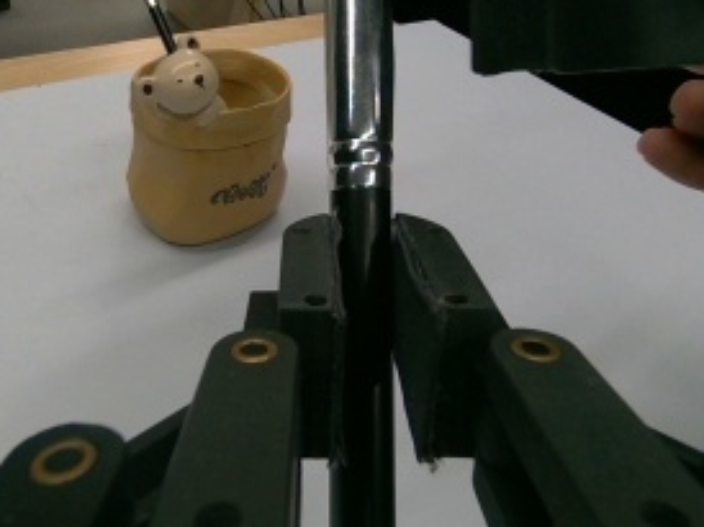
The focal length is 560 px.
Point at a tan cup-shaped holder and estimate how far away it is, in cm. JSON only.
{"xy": [204, 170], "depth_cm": 26.2}
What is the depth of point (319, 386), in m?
0.076
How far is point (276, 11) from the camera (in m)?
1.724
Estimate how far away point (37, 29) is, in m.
1.820
